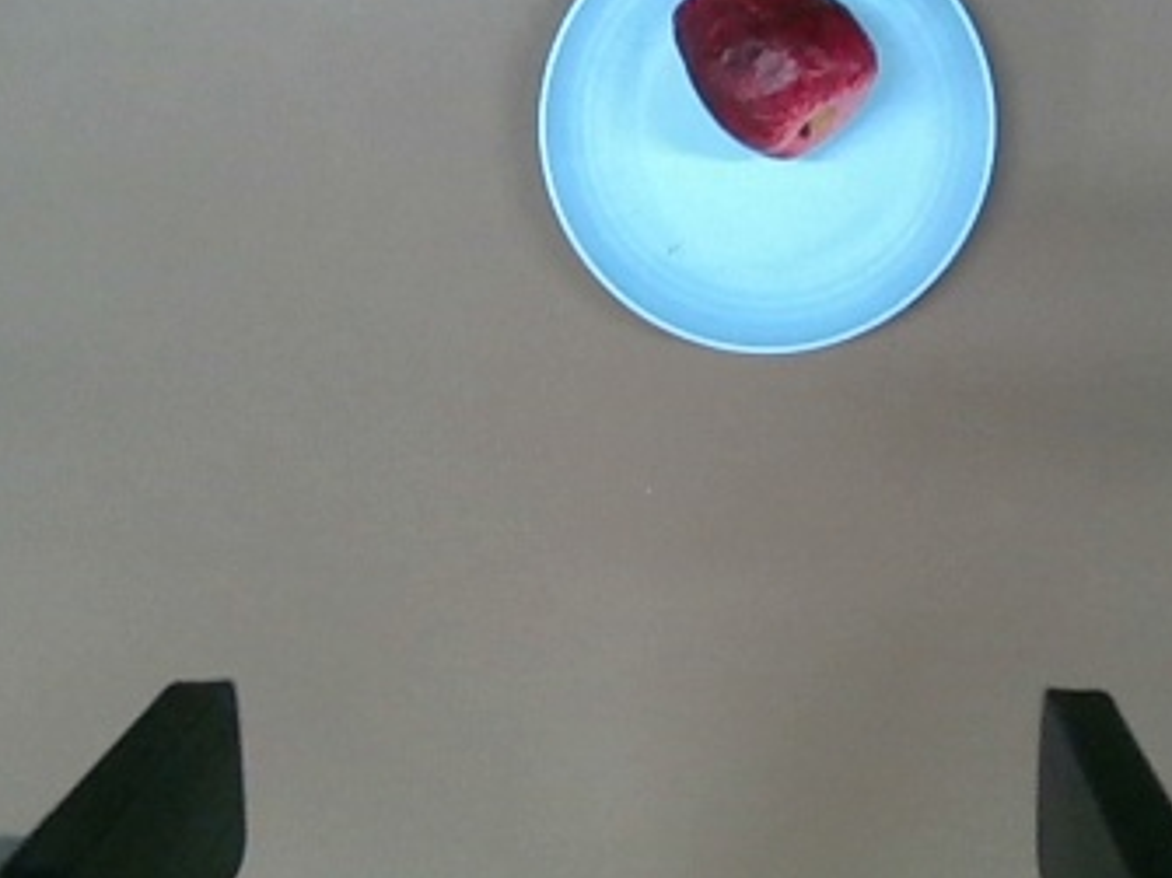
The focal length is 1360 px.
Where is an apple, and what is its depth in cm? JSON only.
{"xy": [778, 57], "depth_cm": 54.2}
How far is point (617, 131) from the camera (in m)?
0.613
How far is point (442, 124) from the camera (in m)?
0.624
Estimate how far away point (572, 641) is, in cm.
66.8
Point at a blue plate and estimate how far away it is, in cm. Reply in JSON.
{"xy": [739, 250], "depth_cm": 62.2}
